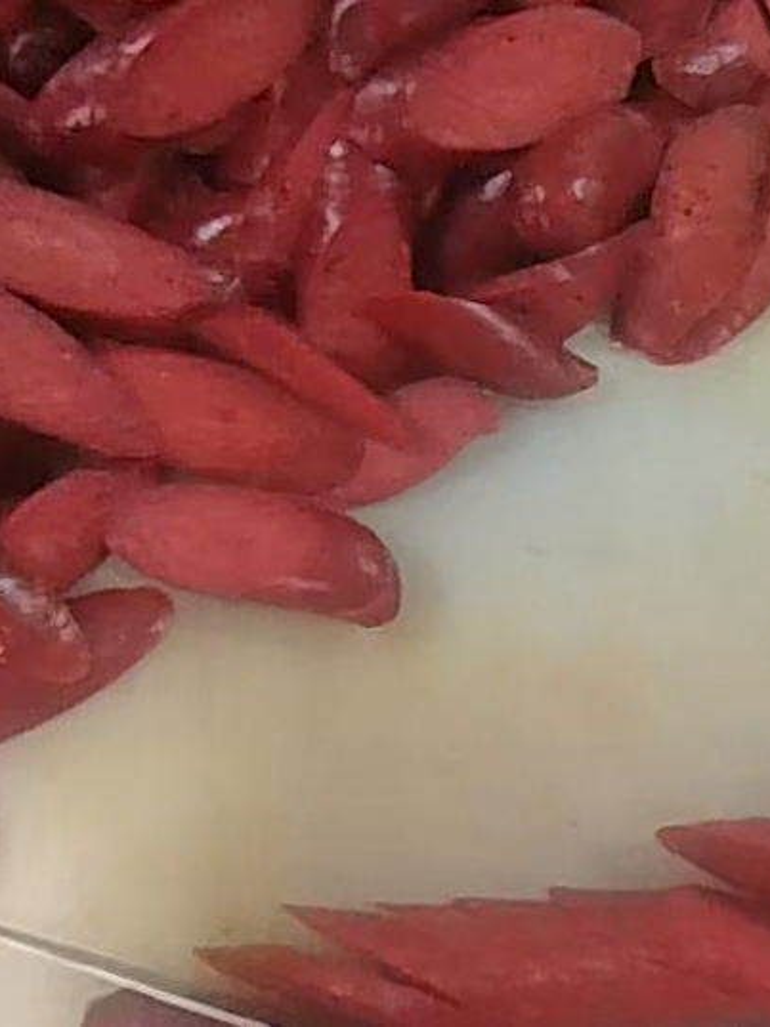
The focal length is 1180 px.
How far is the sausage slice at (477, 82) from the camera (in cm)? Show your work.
Endpoints: (347, 133), (640, 42)
True size ≈ 9.7 cm
Apparent size = sqrt((640 - 347)^2 + (133 - 42)^2) = 307 px
Depth = focal length * true size / apparent size = 1180 * 9.7 / 307 = 37.3 cm
